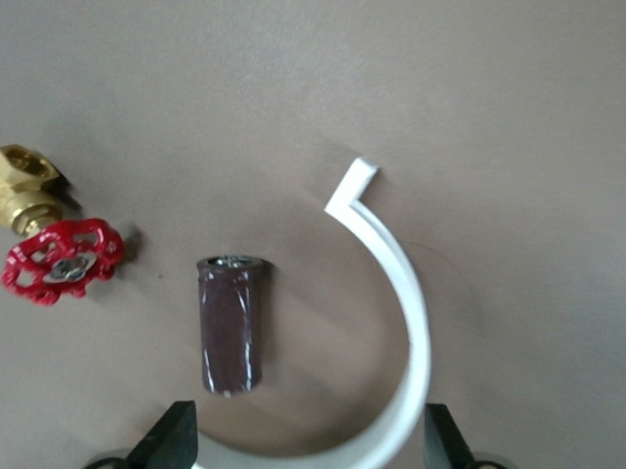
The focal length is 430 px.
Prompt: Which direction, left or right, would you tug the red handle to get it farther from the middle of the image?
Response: left

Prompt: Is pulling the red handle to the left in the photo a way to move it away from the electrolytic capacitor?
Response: yes

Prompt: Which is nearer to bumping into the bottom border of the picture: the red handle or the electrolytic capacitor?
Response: the electrolytic capacitor

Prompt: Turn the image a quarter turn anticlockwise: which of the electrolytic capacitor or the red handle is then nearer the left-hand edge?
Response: the red handle

